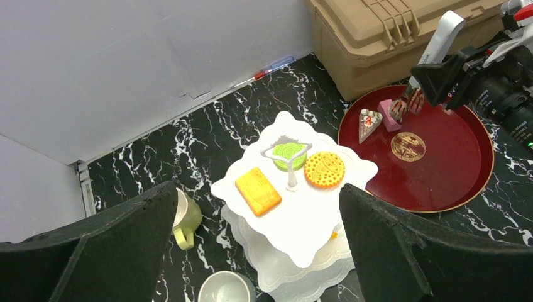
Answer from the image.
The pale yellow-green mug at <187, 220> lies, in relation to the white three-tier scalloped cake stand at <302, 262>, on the left side of it in the image.
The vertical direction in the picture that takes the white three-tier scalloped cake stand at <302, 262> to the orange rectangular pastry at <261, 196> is up.
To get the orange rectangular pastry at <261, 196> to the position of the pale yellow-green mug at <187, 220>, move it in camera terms 13.9 cm to the left, 7.4 cm down and 18.5 cm forward.
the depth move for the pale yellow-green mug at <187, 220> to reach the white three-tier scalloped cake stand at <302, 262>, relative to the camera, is closer
